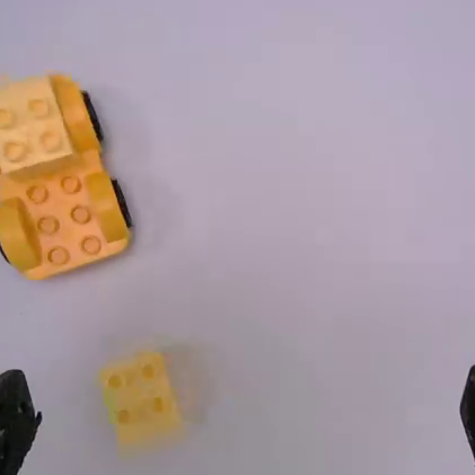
Checking: how far is the paler four-stud block at pixel [27, 125] from my camera right now? Roughly is fine. In camera coordinates, the paler four-stud block at pixel [27, 125] has a depth of 0.20 metres.
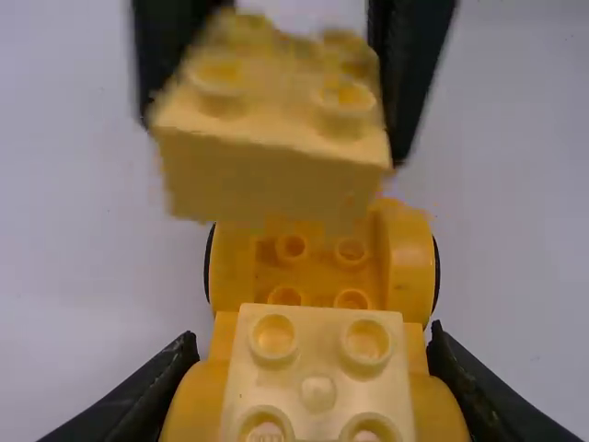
Checking: how far is the loose-standing yellow block at pixel [268, 176] from my camera right now? Roughly is fine. In camera coordinates, the loose-standing yellow block at pixel [268, 176] has a depth of 0.05 metres.
